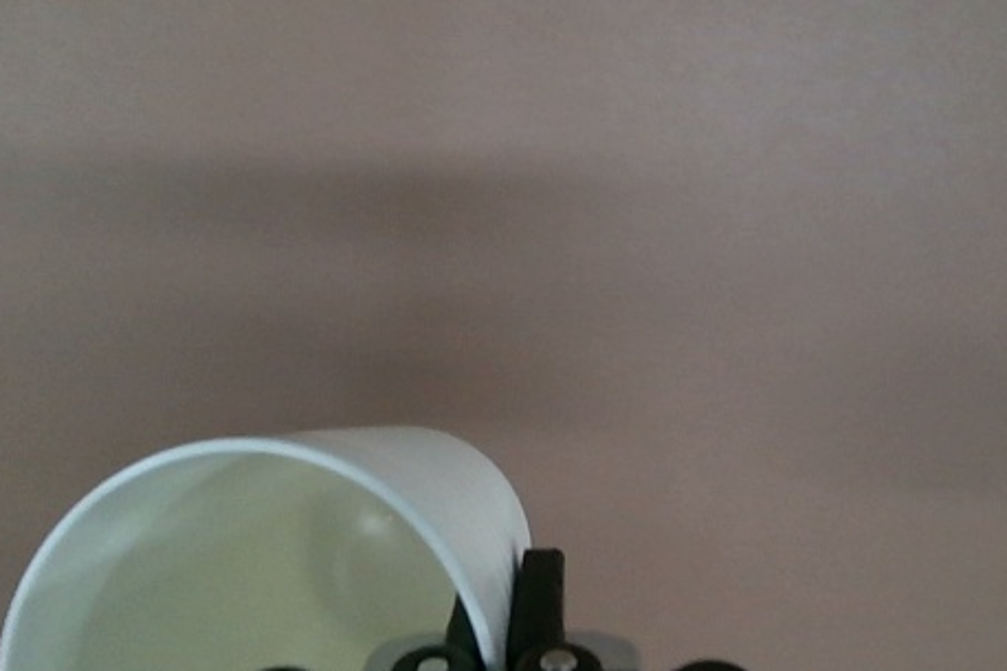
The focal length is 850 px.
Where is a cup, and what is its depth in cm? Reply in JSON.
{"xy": [229, 557], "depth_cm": 18.6}
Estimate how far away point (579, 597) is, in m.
0.393
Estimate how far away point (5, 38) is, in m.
0.358
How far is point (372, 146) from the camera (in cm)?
36.1
